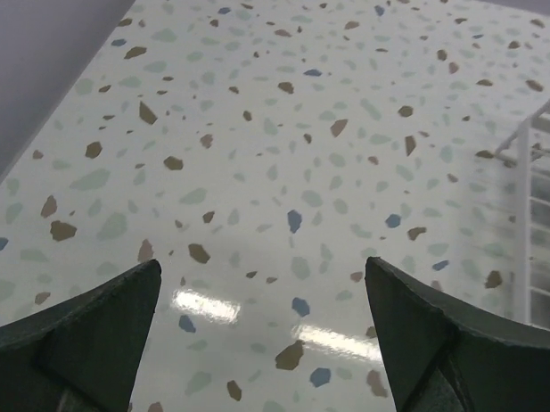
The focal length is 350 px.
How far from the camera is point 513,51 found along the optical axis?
428 millimetres

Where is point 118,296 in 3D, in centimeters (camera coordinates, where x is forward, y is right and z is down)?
(11.1, -5.0, 2.9)

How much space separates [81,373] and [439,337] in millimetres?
91

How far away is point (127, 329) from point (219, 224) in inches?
7.20

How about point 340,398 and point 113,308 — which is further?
point 340,398

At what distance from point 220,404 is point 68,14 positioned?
0.413 meters

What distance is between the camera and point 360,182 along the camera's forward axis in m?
0.325

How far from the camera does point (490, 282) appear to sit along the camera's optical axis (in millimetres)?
286

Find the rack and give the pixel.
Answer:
(536,216)

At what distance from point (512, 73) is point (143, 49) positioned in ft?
1.422

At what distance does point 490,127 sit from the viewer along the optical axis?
0.366 meters

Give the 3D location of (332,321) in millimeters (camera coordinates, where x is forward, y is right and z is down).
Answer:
(264, 45, 89)

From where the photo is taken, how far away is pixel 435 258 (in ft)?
0.961

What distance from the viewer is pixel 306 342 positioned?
0.841 feet

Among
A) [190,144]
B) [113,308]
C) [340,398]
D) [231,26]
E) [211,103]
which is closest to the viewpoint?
[113,308]

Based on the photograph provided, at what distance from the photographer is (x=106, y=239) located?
285mm

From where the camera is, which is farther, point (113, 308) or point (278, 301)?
point (278, 301)

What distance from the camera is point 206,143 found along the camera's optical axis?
1.101 feet
